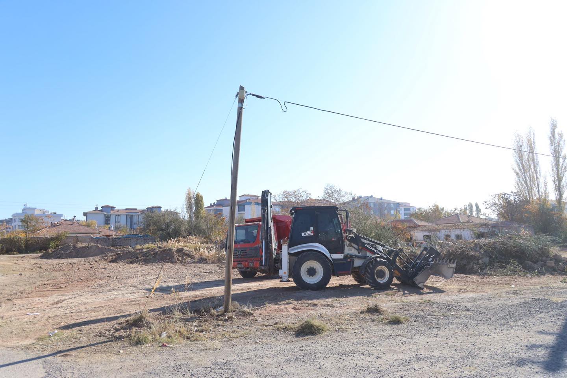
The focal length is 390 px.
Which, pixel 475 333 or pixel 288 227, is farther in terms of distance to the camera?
pixel 288 227

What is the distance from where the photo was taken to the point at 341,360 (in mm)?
5684

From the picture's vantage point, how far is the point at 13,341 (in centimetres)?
739

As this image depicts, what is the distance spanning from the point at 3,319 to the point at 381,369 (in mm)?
9042

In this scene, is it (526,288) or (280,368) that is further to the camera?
(526,288)

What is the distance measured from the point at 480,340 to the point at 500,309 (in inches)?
118

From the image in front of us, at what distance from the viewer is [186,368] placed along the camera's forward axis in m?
5.52

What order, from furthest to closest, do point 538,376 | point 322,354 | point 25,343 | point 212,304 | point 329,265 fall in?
point 329,265
point 212,304
point 25,343
point 322,354
point 538,376

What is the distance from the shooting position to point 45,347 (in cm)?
688

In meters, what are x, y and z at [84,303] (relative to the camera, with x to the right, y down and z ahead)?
(-5.75, 3.32, 11.36)

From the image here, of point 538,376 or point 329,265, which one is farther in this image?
point 329,265

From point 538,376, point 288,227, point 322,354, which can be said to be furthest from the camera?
point 288,227

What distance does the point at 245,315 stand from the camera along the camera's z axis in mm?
8867

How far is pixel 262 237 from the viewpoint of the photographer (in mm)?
13102

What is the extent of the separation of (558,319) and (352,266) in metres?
5.71

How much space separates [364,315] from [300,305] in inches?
79.6

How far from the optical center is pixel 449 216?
6331 cm

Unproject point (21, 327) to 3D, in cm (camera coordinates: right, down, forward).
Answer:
(-563, 299, 846)

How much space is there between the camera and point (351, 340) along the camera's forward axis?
6.67 meters

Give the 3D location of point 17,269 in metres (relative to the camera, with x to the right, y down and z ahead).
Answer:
(-15.77, 4.74, 23.27)

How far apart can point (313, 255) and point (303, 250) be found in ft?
1.15

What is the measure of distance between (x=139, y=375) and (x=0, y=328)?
5199 mm

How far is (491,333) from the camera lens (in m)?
6.86
